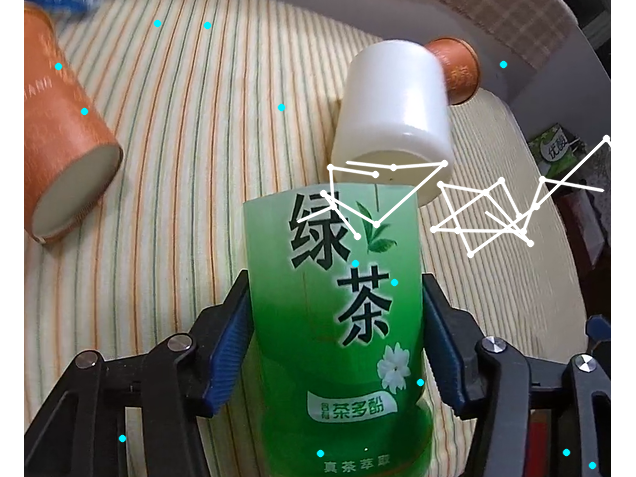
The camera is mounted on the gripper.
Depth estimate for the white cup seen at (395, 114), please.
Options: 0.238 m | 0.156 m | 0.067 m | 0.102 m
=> 0.156 m
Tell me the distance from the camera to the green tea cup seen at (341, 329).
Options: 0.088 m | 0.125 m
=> 0.088 m
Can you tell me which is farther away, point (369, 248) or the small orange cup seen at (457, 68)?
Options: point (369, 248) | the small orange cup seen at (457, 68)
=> the small orange cup seen at (457, 68)
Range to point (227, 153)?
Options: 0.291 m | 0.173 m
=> 0.173 m
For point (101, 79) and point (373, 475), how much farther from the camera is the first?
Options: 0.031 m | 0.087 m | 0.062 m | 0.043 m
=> 0.062 m
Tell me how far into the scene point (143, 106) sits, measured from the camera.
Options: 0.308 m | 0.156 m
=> 0.156 m
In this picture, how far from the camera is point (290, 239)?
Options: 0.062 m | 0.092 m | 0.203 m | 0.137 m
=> 0.092 m
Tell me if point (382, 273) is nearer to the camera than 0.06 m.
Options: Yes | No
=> No
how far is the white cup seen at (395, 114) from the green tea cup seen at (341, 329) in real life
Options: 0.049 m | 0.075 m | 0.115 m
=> 0.115 m
